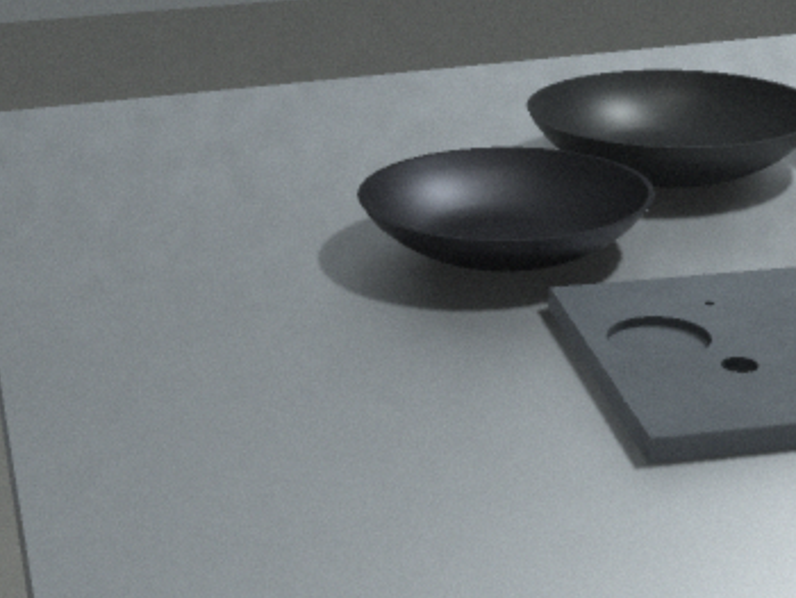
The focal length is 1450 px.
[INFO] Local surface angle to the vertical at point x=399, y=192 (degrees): 43
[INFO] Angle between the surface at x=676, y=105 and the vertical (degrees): 48
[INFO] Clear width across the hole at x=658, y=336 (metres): 0.04
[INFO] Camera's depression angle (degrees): 22
